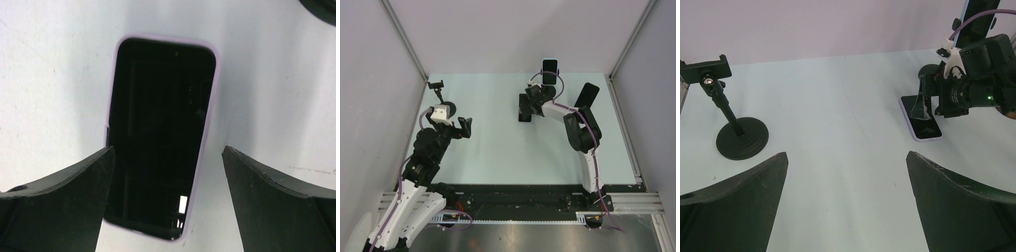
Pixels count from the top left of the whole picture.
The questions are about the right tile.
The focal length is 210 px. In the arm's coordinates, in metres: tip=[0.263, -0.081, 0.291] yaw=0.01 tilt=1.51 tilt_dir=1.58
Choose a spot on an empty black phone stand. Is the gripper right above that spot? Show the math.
Empty black phone stand: pixel (728, 110)
Spot straight below the gripper: (840, 227)
Error right in the image ~ -0.227 m
Error up in the image ~ 0.190 m
Image right, in the arm's axes = (cos(yaw), sin(yaw)) = (cos(0.01), sin(0.01)) = (1.000, 0.010)
Image up, in the arm's axes = (-sin(yaw), cos(yaw)) = (-0.010, 1.000)
Move = error right * image right + error up * image up = -0.227 * (1.000, 0.010) + 0.190 * (-0.010, 1.000) = (-0.229, 0.188) m
New position = tip + move = (0.263, -0.081) + (-0.229, 0.188) = (0.034, 0.107) m
Length of the move = sqrt((-0.229)**2 + 0.188**2) = 0.296 m
Lined up (within 0.02 m)? 0.296 >= 0.02, so no
